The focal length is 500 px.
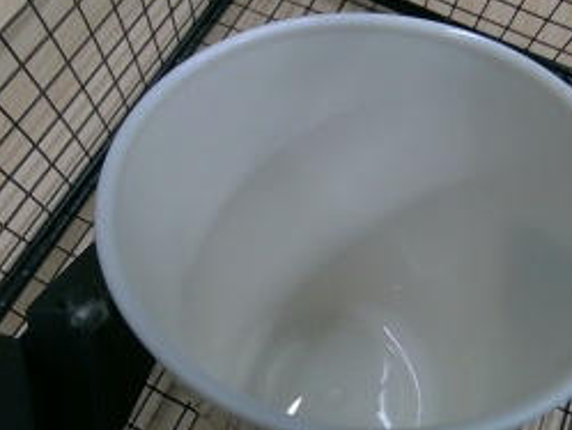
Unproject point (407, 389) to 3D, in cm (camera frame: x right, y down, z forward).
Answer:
(3.1, 4.5, 12.7)

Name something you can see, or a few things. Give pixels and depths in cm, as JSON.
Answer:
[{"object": "cup", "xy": [375, 244], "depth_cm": 10.9}]

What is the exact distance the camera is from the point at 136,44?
221 millimetres

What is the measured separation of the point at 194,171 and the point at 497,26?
212 millimetres

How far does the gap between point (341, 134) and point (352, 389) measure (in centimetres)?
7.7

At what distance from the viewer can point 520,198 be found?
0.076 m

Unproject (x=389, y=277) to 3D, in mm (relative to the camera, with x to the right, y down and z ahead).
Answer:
(25, 15, 120)

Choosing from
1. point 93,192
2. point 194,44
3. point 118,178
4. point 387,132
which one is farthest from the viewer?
point 194,44

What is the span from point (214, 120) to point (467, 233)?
49 millimetres

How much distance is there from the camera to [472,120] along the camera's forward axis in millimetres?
77

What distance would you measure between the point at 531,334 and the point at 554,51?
7.96 inches

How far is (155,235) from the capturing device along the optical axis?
72mm

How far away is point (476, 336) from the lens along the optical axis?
0.306ft

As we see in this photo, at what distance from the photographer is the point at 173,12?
226 millimetres

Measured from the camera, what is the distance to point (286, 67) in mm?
77

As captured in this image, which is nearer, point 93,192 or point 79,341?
point 79,341

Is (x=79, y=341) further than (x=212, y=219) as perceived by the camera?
No

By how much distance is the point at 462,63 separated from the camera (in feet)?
0.234
